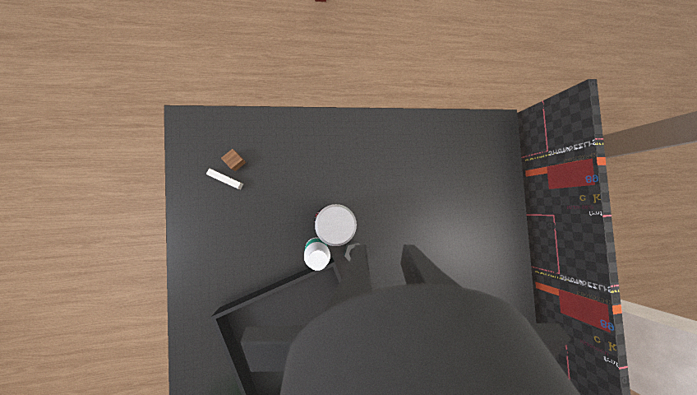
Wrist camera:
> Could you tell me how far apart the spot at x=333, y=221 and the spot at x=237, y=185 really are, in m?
0.210 m
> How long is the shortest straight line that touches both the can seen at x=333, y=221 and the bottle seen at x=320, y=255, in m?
0.005 m
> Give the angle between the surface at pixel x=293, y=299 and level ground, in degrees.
0 deg
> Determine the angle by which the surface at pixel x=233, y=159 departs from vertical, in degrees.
89 deg
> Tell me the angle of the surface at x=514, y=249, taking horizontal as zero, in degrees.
0 deg
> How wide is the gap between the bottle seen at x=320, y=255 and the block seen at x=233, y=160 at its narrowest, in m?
0.198 m
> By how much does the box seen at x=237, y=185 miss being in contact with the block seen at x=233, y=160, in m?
0.016 m
